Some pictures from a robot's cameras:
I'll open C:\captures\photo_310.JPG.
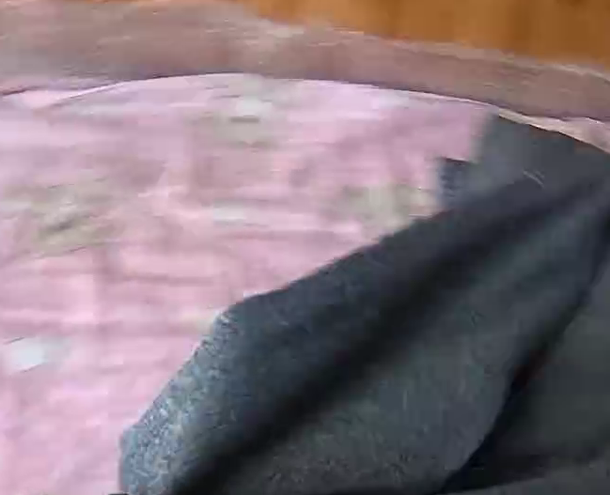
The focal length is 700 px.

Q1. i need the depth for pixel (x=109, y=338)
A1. 27.7 cm.

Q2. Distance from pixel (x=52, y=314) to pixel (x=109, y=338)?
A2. 2.8 cm.

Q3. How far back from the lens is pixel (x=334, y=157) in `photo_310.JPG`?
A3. 37.6 cm.

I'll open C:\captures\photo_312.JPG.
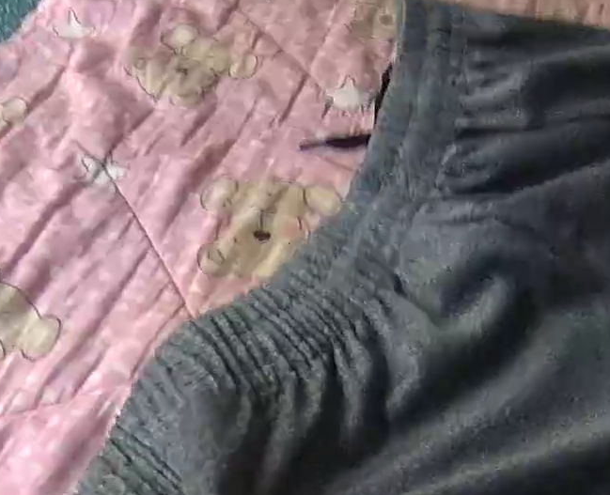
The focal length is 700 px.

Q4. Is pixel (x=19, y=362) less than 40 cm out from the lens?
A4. Yep.

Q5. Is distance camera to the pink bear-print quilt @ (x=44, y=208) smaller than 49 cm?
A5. Yep.

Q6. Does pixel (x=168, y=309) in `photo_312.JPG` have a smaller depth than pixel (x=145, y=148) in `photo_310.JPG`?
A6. Yep.

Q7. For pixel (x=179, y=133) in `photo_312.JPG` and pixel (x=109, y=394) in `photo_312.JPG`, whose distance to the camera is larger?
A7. Pixel (x=179, y=133) in `photo_312.JPG`.

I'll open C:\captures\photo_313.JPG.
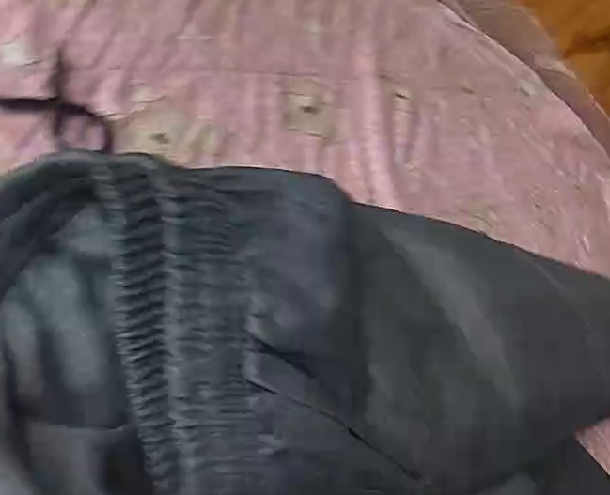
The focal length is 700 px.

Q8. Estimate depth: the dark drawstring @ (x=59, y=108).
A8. 31.7 cm.

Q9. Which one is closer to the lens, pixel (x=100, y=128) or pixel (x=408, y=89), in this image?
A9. Pixel (x=100, y=128).

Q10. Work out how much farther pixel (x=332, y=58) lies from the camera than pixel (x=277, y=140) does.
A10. 9.1 cm.

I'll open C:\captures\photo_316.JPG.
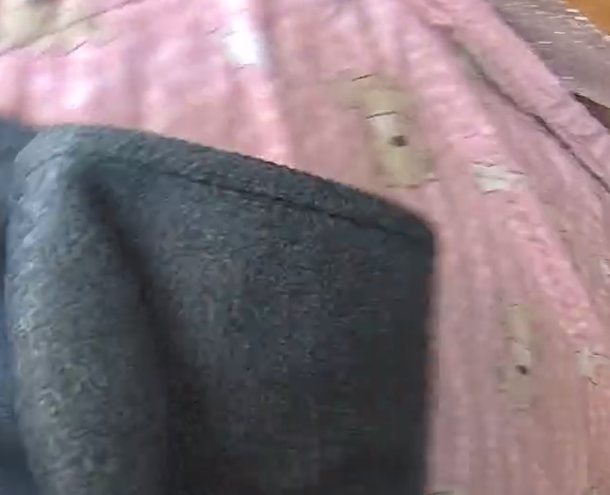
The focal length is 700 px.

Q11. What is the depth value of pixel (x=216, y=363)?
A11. 15.3 cm.

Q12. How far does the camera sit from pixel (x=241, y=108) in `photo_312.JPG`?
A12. 34.4 cm.

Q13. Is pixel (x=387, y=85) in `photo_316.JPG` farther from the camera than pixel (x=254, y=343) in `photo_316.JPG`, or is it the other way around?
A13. Pixel (x=387, y=85) in `photo_316.JPG`.

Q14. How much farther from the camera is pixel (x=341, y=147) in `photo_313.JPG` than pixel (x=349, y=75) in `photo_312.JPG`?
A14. 8.9 cm.

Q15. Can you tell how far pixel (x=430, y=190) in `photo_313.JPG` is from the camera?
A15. 49.8 cm.

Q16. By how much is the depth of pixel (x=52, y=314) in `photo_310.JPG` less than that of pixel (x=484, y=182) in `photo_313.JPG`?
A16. 28.3 cm.

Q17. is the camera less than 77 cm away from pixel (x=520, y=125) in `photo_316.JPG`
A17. Yep.

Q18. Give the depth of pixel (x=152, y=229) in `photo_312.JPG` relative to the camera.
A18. 29.6 cm.

